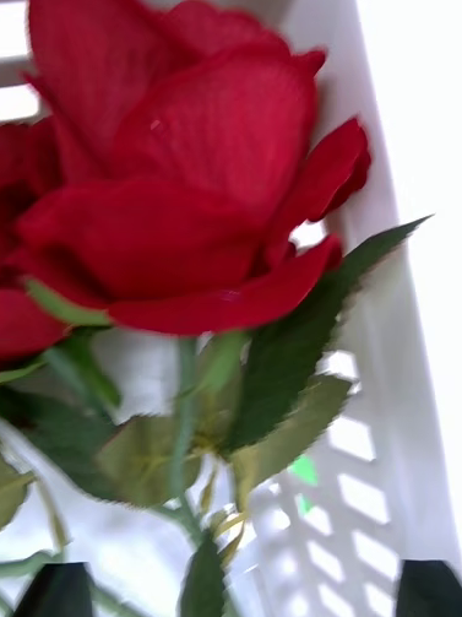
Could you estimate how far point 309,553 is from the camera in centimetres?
22.1

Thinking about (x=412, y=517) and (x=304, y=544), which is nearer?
(x=412, y=517)

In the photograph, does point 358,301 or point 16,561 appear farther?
point 16,561

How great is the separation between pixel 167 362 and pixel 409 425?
0.333ft

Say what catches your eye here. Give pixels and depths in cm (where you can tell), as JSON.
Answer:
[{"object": "white plastic wall", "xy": [362, 508], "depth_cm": 17.5}, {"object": "blooms", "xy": [178, 177]}]

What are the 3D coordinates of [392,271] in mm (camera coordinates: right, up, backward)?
(44, 10, -131)

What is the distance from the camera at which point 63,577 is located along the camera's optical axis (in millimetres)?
98

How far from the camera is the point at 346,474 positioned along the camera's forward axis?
0.584 feet

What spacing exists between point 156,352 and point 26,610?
0.390ft

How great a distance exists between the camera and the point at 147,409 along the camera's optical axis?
0.200m

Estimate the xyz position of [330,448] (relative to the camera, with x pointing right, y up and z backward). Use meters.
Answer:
(0.038, -0.054, -0.182)

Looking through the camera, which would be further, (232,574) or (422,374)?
(232,574)

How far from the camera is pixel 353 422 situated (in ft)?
0.540

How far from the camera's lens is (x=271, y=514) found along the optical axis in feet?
0.732

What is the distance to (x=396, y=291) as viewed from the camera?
131mm

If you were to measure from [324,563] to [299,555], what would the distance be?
1.6cm

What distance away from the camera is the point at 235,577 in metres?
0.217
